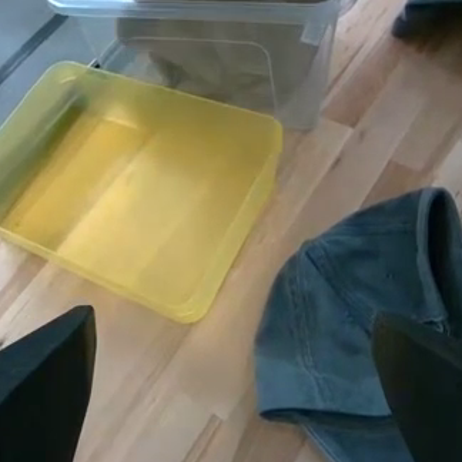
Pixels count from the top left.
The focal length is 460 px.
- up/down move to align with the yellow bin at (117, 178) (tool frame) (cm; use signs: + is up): -3
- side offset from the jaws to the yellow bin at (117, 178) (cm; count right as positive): -10
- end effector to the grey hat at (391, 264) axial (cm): 25
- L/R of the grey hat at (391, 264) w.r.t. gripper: right
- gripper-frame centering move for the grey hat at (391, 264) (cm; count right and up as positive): 14, -8
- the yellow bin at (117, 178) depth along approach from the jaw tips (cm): 37
